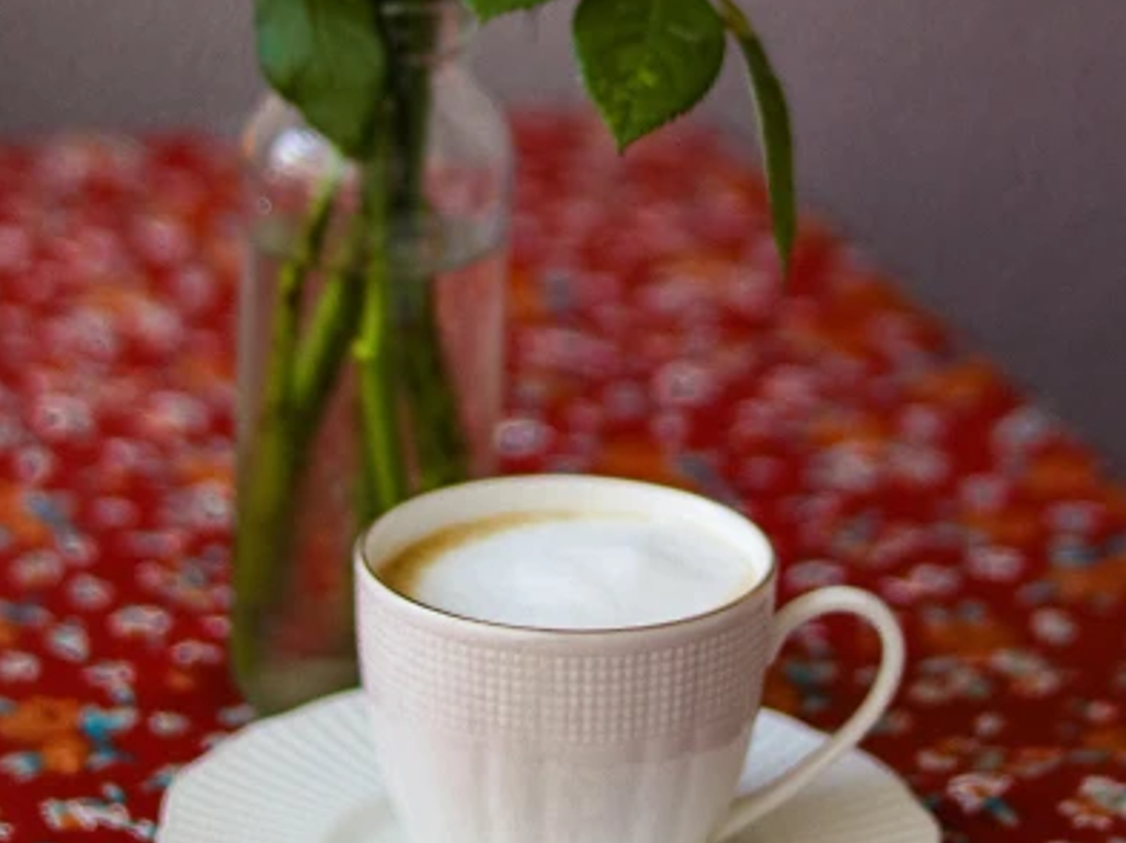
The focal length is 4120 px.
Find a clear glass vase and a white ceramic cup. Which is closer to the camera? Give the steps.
Clear glass vase: pixel (358, 344), depth ≈ 93.4 cm
White ceramic cup: pixel (581, 721), depth ≈ 80.3 cm
Compare the depths: 80.3 < 93.4
Closer to the camera: white ceramic cup
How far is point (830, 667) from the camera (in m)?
1.011
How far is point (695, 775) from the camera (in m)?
0.819
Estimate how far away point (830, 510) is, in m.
1.117
